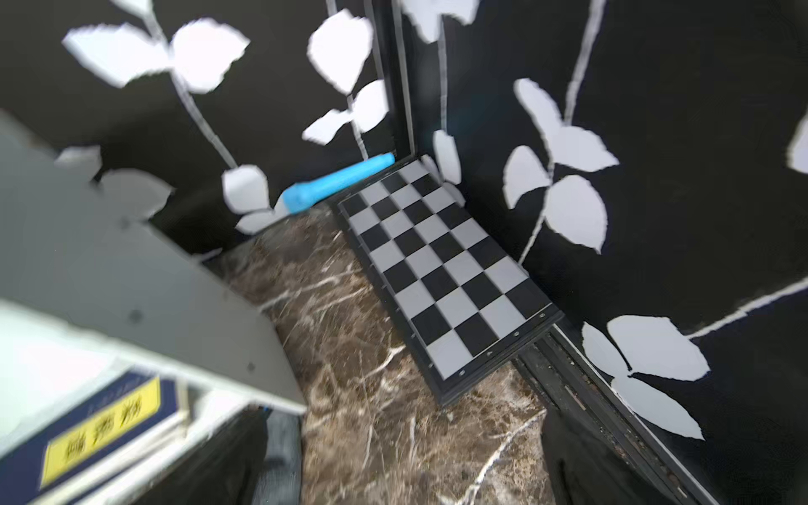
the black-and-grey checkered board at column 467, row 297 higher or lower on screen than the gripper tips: higher
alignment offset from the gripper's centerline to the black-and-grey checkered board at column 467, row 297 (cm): 8.1 right, 11.9 down
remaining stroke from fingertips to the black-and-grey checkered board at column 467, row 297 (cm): 25.0
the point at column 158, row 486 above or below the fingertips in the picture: below
